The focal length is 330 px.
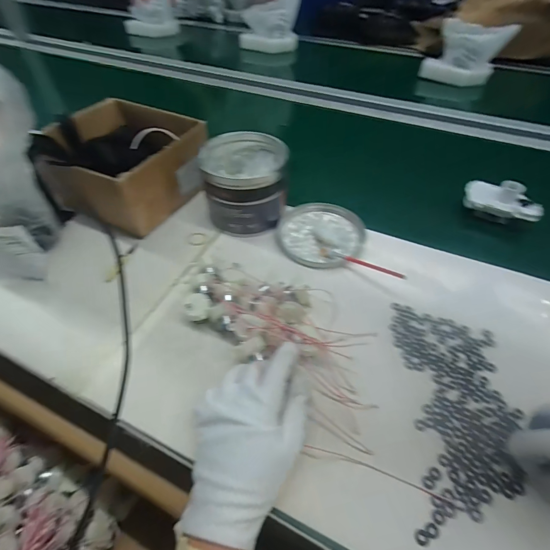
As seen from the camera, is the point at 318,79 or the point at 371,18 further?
the point at 318,79

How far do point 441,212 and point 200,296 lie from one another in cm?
123.1

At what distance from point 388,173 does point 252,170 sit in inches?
50.21

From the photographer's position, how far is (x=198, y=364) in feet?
1.20

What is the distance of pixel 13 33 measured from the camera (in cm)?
108.9

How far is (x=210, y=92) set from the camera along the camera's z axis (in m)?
1.57

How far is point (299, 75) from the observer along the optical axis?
1439mm

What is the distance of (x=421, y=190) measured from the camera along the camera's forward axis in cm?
143.5

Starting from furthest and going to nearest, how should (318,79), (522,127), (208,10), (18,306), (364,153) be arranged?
(364,153) > (318,79) > (208,10) > (522,127) > (18,306)

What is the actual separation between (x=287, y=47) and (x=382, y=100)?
0.35 metres

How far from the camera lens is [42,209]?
1.502ft

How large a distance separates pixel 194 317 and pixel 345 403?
19.1 centimetres

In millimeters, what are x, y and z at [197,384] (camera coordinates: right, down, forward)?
(-83, 117, 352)

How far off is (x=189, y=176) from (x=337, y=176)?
154.7 centimetres

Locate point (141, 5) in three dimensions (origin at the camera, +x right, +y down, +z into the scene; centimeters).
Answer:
(-46.9, -94.5, 115.0)

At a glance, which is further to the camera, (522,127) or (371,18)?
(371,18)

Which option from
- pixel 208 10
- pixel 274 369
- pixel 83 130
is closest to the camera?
pixel 274 369

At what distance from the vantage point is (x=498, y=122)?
92.3cm

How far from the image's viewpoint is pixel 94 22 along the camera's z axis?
122.0cm

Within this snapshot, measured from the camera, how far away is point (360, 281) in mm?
437

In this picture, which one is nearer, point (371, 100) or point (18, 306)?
point (18, 306)

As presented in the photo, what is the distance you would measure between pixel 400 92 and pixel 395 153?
0.35m

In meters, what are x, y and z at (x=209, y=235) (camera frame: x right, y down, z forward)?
(-0.100, -0.060, 0.501)
